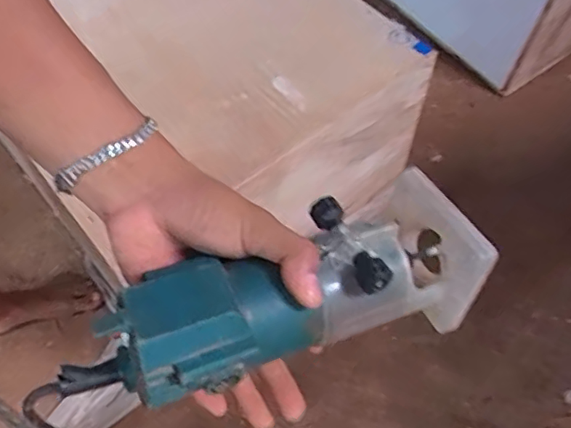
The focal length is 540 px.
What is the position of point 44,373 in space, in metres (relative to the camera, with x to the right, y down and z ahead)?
(-0.486, 0.322, 1.116)

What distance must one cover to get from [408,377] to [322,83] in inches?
26.56

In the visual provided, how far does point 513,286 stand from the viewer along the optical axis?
1170 millimetres

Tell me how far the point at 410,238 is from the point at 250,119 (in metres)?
0.42

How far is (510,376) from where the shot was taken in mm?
1085

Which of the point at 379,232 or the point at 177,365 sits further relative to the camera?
the point at 379,232

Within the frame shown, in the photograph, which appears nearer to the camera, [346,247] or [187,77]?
[346,247]

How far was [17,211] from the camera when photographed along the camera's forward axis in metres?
1.33

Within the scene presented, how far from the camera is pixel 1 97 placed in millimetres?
288

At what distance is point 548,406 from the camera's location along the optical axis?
1040 millimetres

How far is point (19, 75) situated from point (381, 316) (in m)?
0.24

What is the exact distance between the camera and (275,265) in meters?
0.30

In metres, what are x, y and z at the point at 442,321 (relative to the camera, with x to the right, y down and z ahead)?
(0.106, 0.073, 0.363)

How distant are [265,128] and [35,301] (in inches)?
24.37

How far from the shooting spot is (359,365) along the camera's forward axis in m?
1.10

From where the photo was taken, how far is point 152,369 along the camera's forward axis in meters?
0.27

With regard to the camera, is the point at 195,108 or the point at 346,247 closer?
the point at 346,247

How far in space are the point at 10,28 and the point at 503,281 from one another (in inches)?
43.69

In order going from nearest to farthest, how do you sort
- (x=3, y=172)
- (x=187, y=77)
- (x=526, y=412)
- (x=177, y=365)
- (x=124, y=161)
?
(x=177, y=365) → (x=124, y=161) → (x=187, y=77) → (x=526, y=412) → (x=3, y=172)

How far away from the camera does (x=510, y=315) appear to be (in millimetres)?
1151

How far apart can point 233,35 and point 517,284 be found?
2.635 ft

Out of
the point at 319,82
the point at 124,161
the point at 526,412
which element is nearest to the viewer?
the point at 124,161

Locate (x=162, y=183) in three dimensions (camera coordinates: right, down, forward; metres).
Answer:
(-0.069, -0.017, 0.306)
